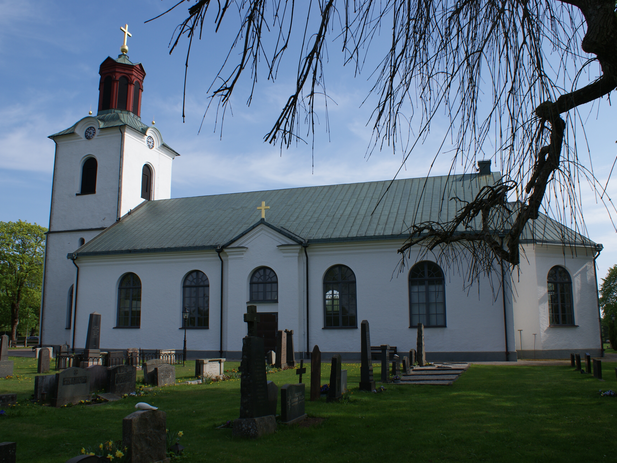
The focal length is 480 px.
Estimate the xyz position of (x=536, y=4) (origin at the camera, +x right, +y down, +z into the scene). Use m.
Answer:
(1.67, -1.66, 3.53)

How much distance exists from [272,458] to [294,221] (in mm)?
16248

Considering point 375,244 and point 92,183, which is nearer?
point 375,244

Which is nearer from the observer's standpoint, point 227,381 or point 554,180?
point 554,180

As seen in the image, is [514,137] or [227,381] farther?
[227,381]

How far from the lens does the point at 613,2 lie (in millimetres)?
3448

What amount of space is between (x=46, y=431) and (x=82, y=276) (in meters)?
17.0

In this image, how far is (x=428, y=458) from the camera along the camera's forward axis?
6148 millimetres

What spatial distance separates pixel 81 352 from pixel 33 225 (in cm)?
2803

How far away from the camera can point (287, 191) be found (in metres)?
25.6

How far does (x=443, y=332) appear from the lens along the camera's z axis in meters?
18.4

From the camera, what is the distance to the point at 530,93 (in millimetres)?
3339

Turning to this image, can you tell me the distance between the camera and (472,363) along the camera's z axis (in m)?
17.7

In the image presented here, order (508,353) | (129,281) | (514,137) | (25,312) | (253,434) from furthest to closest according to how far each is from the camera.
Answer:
(25,312)
(129,281)
(508,353)
(253,434)
(514,137)

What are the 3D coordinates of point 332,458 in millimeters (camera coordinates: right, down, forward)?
(306, 2937, 6223)

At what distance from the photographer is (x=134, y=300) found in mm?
22451

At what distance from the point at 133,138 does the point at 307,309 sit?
14.6 meters

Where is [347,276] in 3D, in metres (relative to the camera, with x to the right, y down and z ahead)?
(1.60, 1.84, 19.86)

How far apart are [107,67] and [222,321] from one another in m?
16.8

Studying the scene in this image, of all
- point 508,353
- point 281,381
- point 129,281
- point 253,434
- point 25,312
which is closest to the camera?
point 253,434

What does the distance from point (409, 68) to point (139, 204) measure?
2602 centimetres

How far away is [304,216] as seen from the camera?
22390mm

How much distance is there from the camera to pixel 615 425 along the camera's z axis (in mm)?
7609
